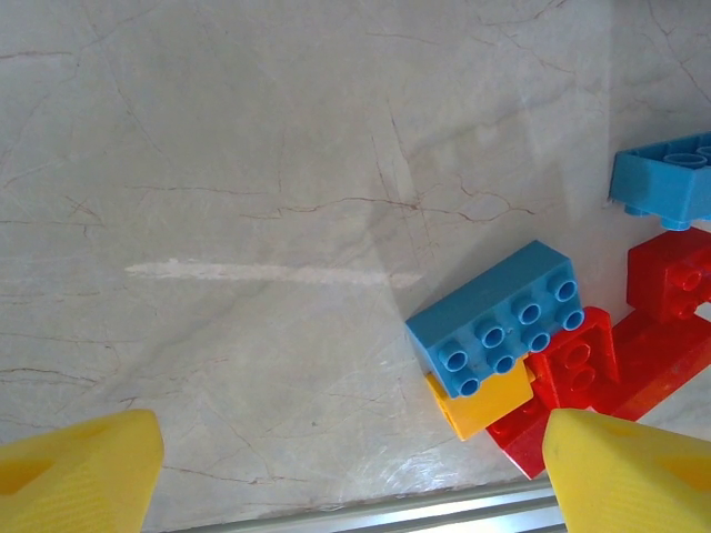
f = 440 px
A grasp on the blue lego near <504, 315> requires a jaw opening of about 35 millimeters.
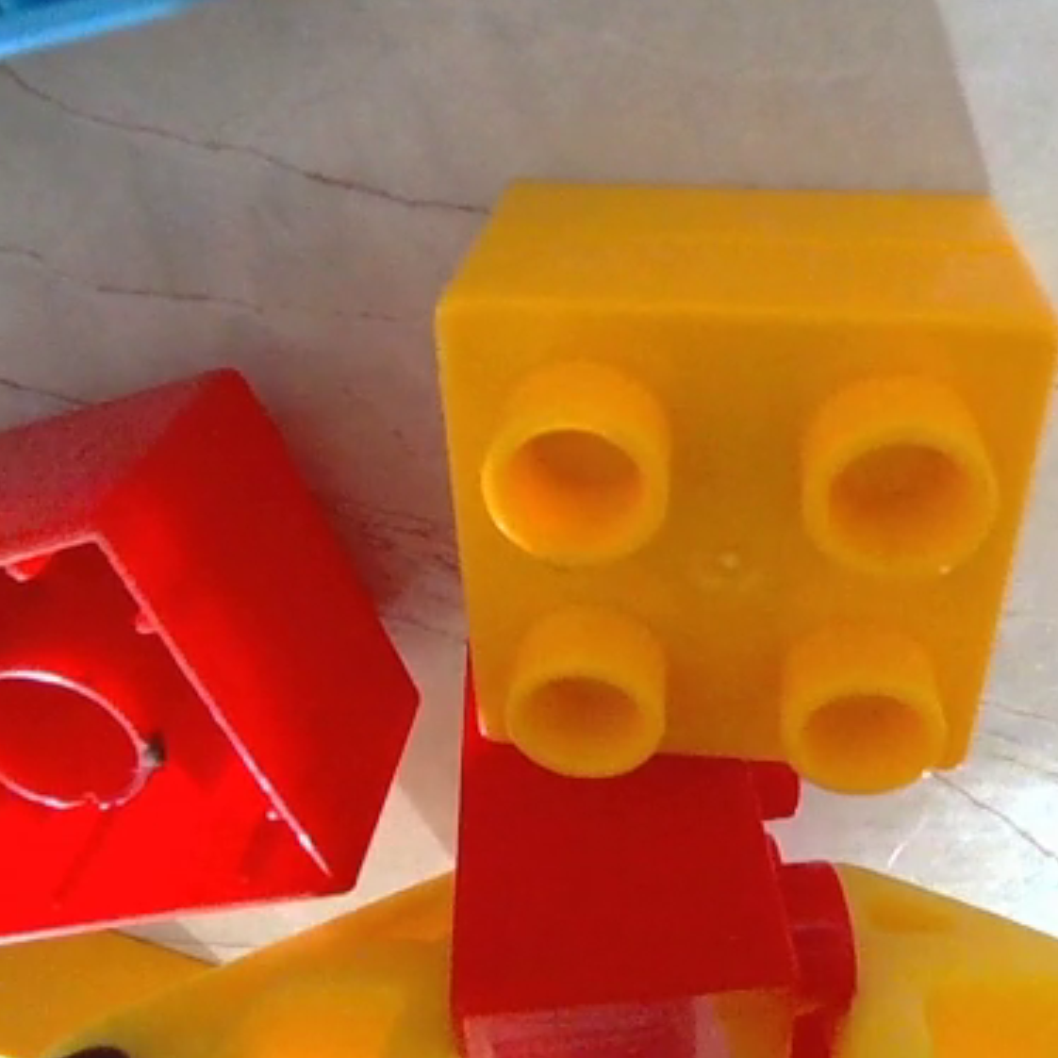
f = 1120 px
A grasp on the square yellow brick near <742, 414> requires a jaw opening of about 31 millimeters.
